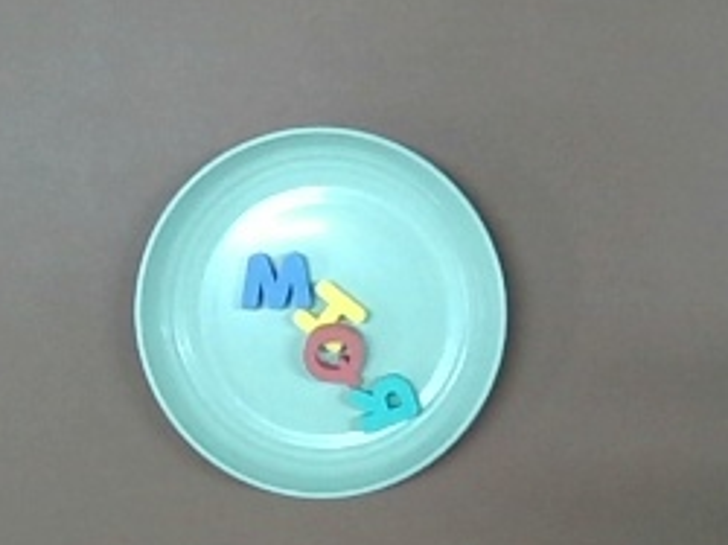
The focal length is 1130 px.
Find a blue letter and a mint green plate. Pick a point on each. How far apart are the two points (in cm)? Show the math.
Blue letter: at (275, 287), depth ≈ 62.1 cm
Mint green plate: at (377, 225), depth ≈ 62.3 cm
Gap in the image plane ≈ 6.5 cm
Depth gap = 62.3 - 62.1 = 0.2 cm
Distance = √(gap in the image plane² + depth gap²) = √(6.5² + 0.2²) = 6.5 cm
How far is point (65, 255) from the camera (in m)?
0.635
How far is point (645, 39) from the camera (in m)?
0.620
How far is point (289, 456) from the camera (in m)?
0.622
